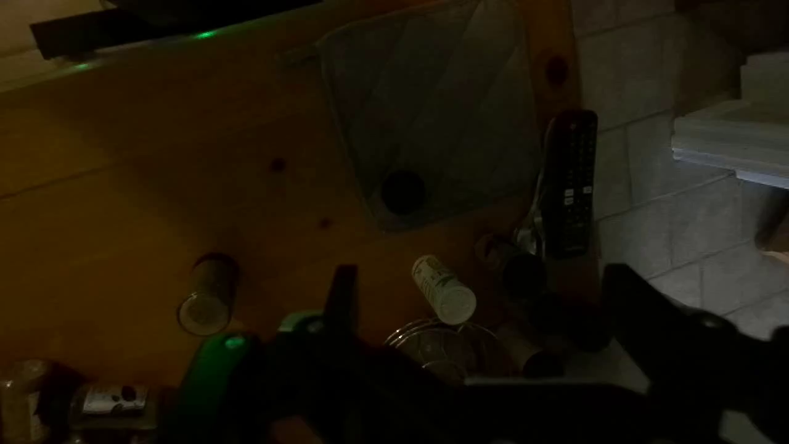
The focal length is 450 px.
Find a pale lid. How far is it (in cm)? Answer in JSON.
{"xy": [457, 306], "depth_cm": 44.9}
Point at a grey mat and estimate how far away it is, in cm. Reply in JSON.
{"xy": [431, 118], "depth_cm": 46.6}
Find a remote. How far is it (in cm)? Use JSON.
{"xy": [571, 185], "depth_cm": 52.7}
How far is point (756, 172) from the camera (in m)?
1.443
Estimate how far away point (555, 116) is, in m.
0.508
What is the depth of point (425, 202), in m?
0.494
